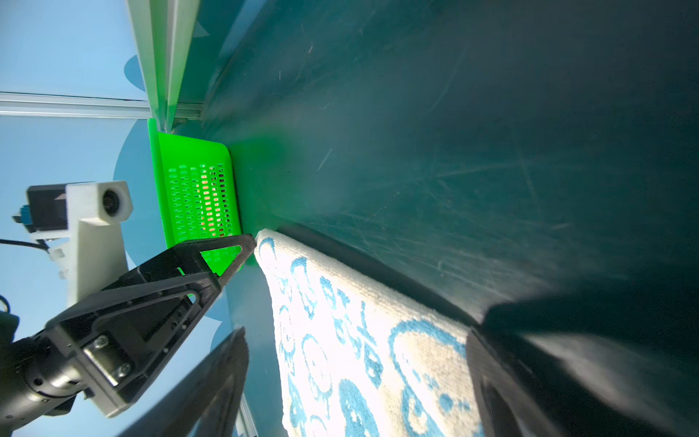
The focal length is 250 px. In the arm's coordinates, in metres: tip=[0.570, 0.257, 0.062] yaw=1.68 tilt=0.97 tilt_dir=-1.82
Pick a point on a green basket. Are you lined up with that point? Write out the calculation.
Green basket: at (193, 167)
Spot straight below the gripper: (406, 311)
Error right in the image ≈ -0.344 m
Error up in the image ≈ 0.053 m
Image right, in the arm's axes = (cos(yaw), sin(yaw)) = (cos(1.68), sin(1.68)) = (-0.109, 0.994)
Image up, in the arm's axes = (-sin(yaw), cos(yaw)) = (-0.994, -0.109)
Move = error right × image right + error up × image up = -0.344 × (-0.109, 0.994) + 0.053 × (-0.994, -0.109) = (-0.015, -0.348) m
New position = tip + move = (0.570, 0.257) + (-0.015, -0.348) = (0.555, -0.091) m
Length of the move = √((-0.015)² + (-0.348)²) = 0.348 m
Lined up (within 0.02 m)? 0.348 ≥ 0.02, so no
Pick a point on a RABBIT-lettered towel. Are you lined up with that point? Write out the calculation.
RABBIT-lettered towel: at (372, 355)
Spot straight below the gripper: (406, 311)
Error right in the image ≈ -0.021 m
Error up in the image ≈ -0.036 m
Image right, in the arm's axes = (cos(yaw), sin(yaw)) = (cos(1.68), sin(1.68)) = (-0.109, 0.994)
Image up, in the arm's axes = (-sin(yaw), cos(yaw)) = (-0.994, -0.109)
Move = error right × image right + error up × image up = -0.021 × (-0.109, 0.994) + (-0.036) × (-0.994, -0.109) = (0.038, -0.017) m
New position = tip + move = (0.570, 0.257) + (0.038, -0.017) = (0.608, 0.240) m
Length of the move = √(0.038² + (-0.017)²) = 0.042 m
Lined up (within 0.02 m)? 0.042 ≥ 0.02, so no
